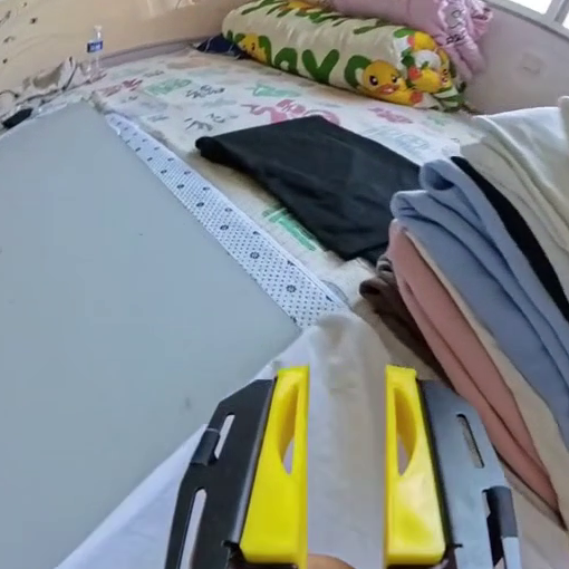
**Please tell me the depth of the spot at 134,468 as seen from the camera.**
roughly 21.4 centimetres

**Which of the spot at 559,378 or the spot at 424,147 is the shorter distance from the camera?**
the spot at 559,378

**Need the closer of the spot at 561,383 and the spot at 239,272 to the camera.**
the spot at 561,383

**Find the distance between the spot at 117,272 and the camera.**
roughly 36.3 centimetres

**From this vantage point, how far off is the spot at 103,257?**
roughly 38.2 centimetres

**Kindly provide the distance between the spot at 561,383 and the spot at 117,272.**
roughly 49.6 centimetres

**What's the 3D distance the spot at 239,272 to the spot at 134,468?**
roughly 22.9 centimetres

